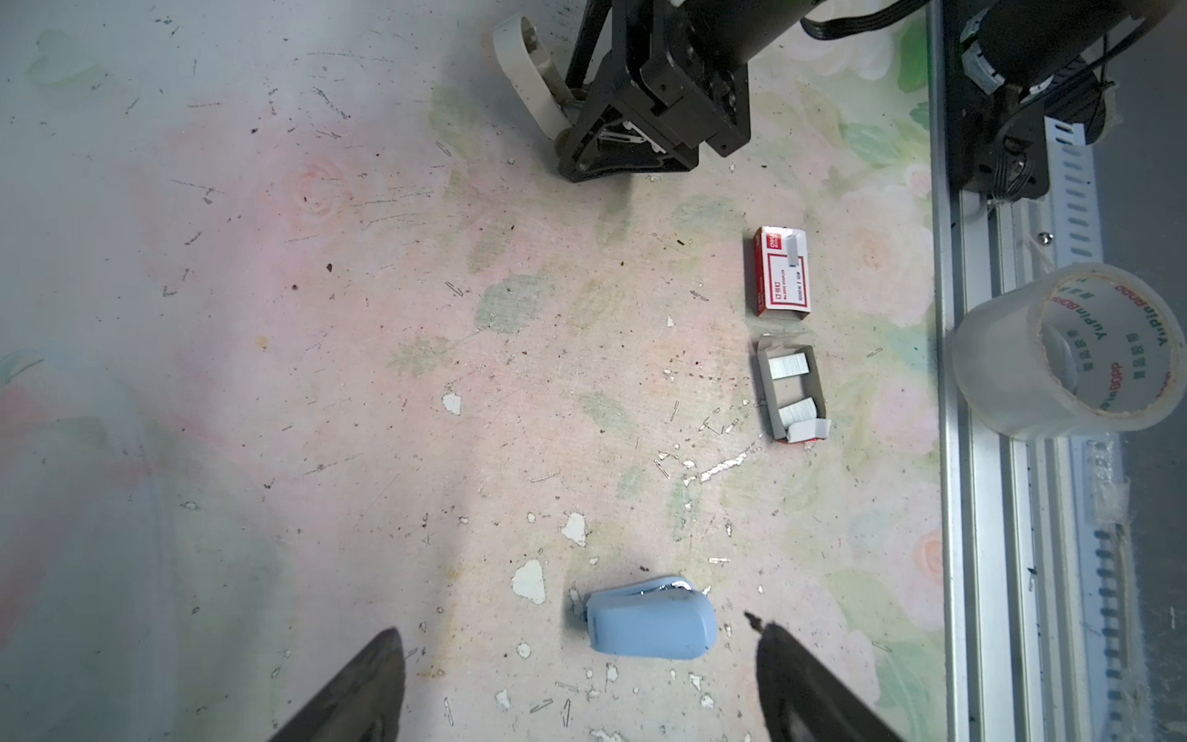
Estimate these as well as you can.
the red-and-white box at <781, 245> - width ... 3 centimeters.
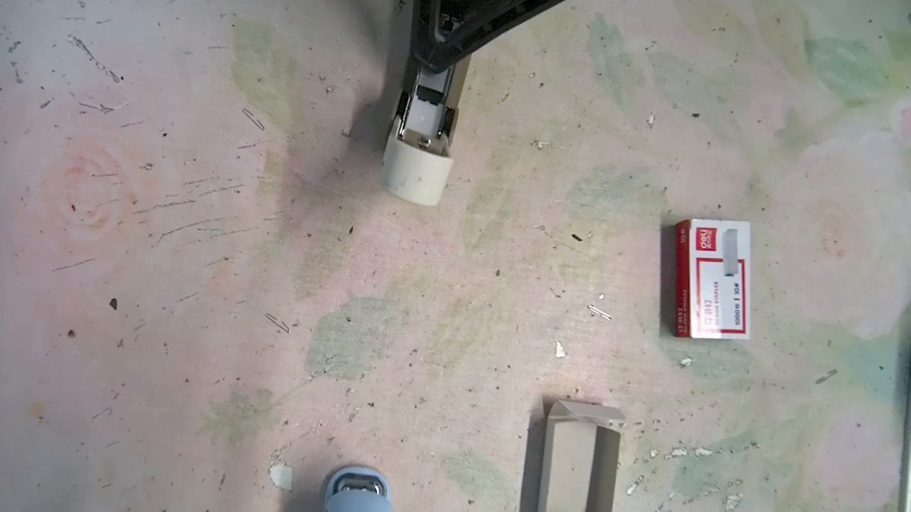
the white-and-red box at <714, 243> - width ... 3 centimeters.
